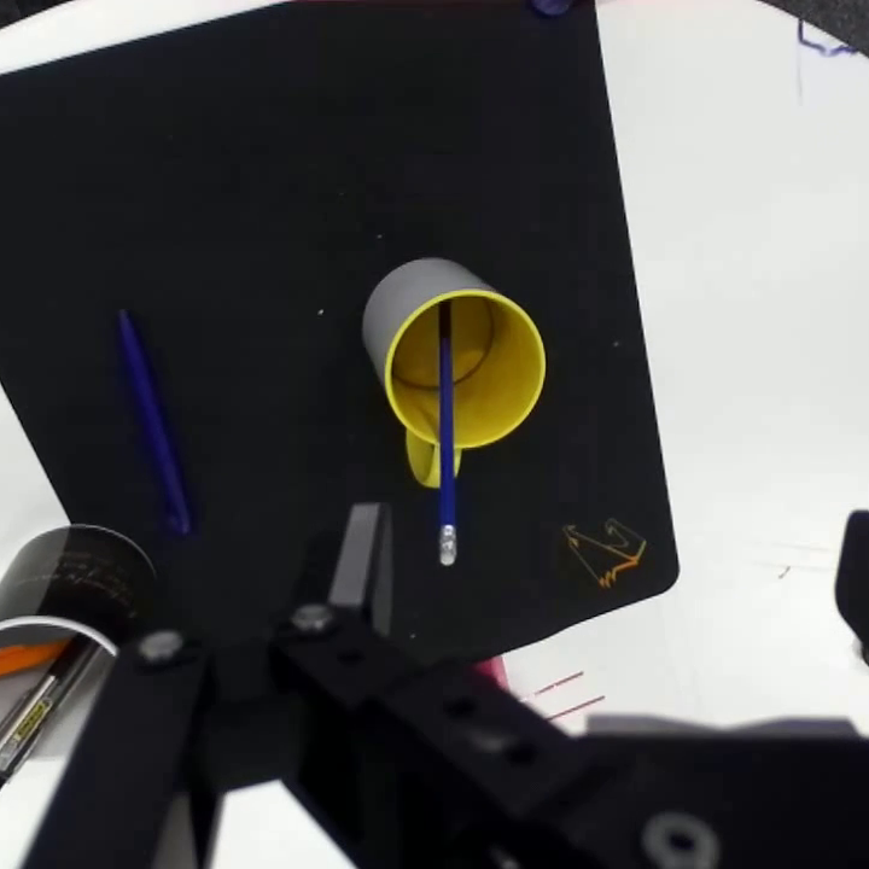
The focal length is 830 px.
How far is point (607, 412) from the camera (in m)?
0.54
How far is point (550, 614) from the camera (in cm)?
59.0
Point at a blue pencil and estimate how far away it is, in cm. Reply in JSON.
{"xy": [443, 381], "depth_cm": 43.2}
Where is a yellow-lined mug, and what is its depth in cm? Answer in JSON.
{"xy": [496, 342], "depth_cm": 48.3}
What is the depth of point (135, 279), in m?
0.45
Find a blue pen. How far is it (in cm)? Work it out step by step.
Pixel: (143, 384)
Edge pixels: (124, 311), (183, 534)
Apparent span = √((183 − 124)² + (534 − 311)²) = 231 px
Real span ≈ 13.7 cm
Depth = focal length × real span ÷ apparent span = 830 × 13.7 ÷ 231 = 49.2 cm
